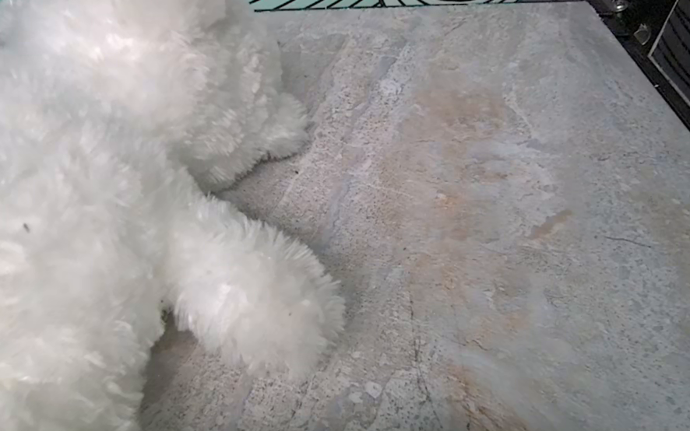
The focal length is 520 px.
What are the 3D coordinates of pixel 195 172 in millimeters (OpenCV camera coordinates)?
(-65, -17, 224)

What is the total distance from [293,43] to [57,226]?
248 millimetres

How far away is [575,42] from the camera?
1.238 ft

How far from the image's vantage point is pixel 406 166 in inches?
11.25

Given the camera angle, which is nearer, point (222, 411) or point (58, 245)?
point (58, 245)

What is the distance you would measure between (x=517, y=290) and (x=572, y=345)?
30mm

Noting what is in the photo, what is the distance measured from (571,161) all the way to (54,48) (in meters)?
0.251

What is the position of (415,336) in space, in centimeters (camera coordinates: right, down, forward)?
(2.8, 4.7, 21.4)

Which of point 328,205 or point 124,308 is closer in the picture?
point 124,308

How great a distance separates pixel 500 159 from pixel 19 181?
230 millimetres

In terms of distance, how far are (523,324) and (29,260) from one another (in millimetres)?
184

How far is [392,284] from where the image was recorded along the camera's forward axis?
0.231 metres

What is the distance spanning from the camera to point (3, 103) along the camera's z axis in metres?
0.156

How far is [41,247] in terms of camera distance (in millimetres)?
141

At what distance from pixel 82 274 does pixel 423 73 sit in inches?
9.99

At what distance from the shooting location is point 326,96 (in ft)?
1.065

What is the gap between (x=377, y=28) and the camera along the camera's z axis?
380 mm

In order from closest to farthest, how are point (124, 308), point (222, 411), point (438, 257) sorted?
1. point (124, 308)
2. point (222, 411)
3. point (438, 257)

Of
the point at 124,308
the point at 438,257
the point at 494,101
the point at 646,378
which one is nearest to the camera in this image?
the point at 124,308

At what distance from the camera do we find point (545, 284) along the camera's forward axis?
238 millimetres

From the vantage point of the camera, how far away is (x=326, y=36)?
0.371 m

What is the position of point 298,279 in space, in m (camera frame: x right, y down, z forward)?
(-0.016, 0.021, 0.180)

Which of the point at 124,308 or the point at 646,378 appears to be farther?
the point at 646,378
